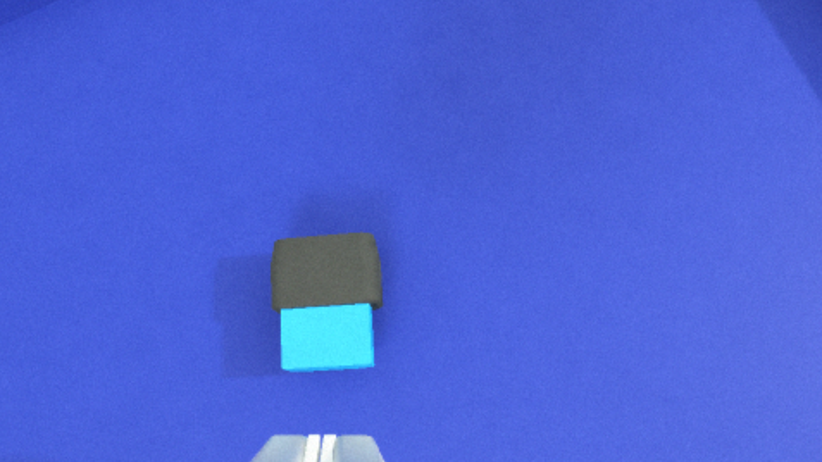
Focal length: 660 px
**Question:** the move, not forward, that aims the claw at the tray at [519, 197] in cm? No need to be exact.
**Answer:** Right by 5 cm and up by 3 cm.

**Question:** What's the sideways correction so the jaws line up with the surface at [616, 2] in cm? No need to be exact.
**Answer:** Right by 8 cm.

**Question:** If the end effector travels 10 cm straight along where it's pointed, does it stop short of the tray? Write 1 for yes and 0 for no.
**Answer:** 0

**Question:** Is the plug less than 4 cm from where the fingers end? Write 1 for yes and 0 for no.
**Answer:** 0

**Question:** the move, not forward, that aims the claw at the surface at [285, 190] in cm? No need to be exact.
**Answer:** Left by 2 cm and up by 3 cm.

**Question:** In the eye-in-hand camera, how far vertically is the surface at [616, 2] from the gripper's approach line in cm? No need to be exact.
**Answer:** Up by 8 cm.

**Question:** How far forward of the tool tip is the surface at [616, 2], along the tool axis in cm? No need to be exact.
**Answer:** 11 cm.

